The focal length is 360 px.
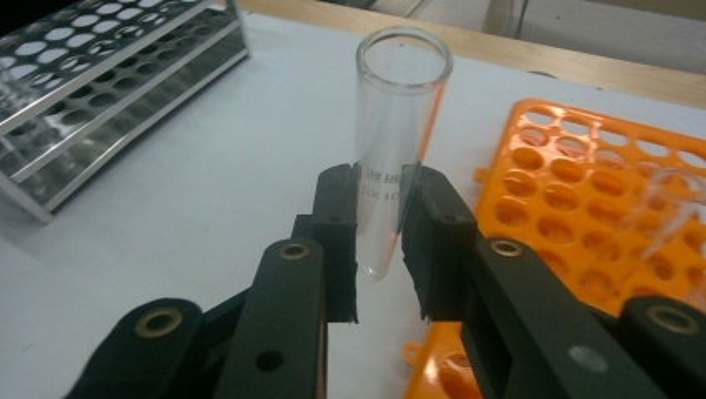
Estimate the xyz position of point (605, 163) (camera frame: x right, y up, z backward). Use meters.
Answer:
(0.149, 0.021, -0.212)

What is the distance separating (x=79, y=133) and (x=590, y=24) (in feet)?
6.982

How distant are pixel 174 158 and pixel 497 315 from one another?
291mm

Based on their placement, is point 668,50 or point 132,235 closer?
point 132,235

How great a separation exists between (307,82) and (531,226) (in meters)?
0.252

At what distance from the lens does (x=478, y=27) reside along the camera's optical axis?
177.2 centimetres

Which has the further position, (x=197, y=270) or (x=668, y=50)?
(x=668, y=50)

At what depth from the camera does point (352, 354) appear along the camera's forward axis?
0.195 metres

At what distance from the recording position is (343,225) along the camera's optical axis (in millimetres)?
76

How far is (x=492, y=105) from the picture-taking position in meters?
0.322

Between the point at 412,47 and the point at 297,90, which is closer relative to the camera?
the point at 412,47

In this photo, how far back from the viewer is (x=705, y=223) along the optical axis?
184 millimetres

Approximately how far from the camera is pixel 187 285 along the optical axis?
0.732 feet

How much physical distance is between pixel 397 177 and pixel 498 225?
0.407 ft

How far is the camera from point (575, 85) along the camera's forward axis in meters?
0.337

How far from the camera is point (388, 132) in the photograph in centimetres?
7.3

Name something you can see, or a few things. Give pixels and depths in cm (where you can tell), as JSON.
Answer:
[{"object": "clear glass test tube", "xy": [400, 108]}, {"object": "orange rack", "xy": [585, 175], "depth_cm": 20.6}]

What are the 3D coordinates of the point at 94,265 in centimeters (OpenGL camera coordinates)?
(-16.8, -4.3, -23.3)
